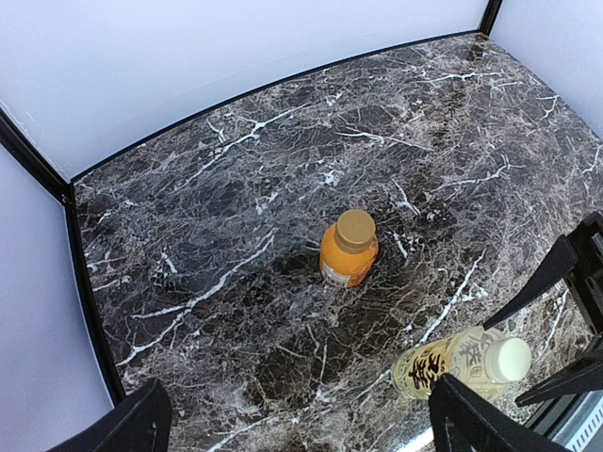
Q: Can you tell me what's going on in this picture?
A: Two bottles are on a dark, marble-patterned surface with white streaks, bordered by pale walls with black edging. One is orange with a brownish-orange cap, and the other is pale yellow with a white cap and dark markings. Black gripper fingers reach in around the pale yellow one at the lower right.
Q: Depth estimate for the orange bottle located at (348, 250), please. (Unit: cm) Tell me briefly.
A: Approximately 31.7 cm.
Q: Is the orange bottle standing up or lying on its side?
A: The orange bottle is standing upright.
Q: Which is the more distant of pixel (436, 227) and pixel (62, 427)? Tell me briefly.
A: Pixel (436, 227), by depth.
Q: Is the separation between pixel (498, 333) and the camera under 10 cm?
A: No
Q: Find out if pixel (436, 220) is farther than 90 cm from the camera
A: No
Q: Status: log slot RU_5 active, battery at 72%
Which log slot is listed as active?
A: The active log slot is RU_5.
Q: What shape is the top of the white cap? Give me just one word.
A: Round
